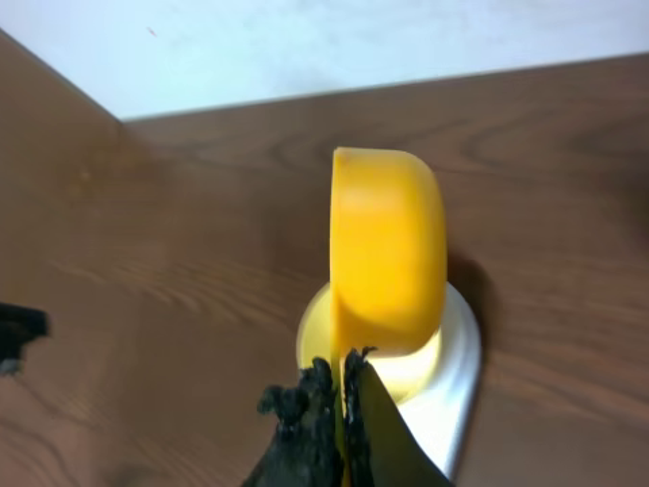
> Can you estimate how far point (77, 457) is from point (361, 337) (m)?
0.620
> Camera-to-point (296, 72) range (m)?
0.619
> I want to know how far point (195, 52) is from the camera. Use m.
0.655
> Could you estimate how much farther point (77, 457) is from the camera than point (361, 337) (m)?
0.461
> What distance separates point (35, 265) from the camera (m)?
0.865
